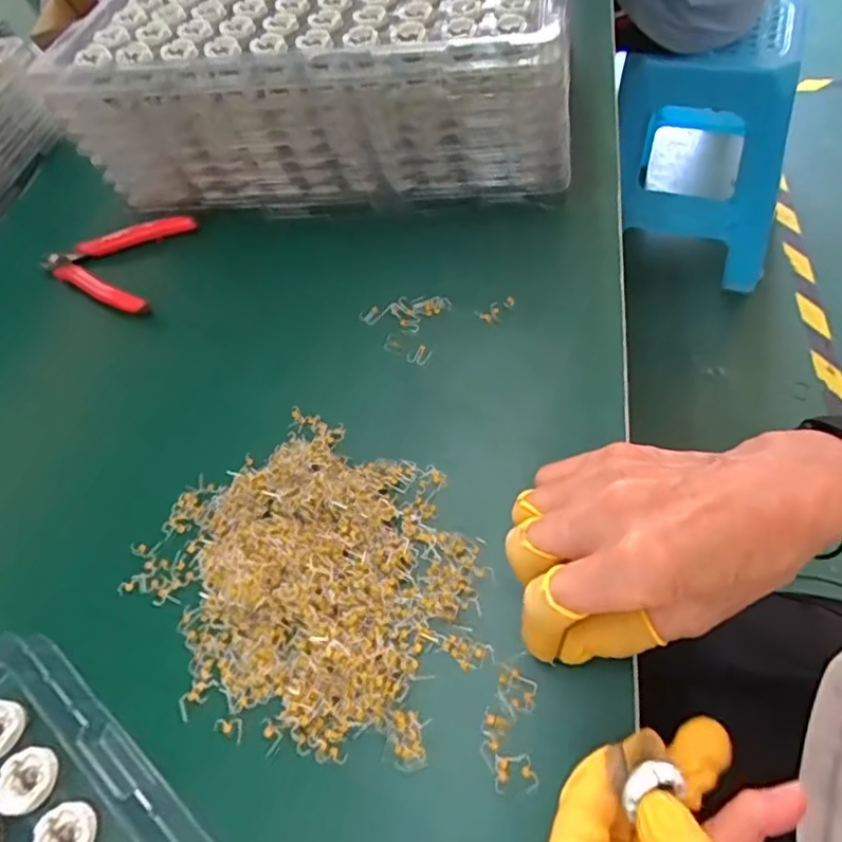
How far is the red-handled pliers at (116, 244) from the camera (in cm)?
45.8
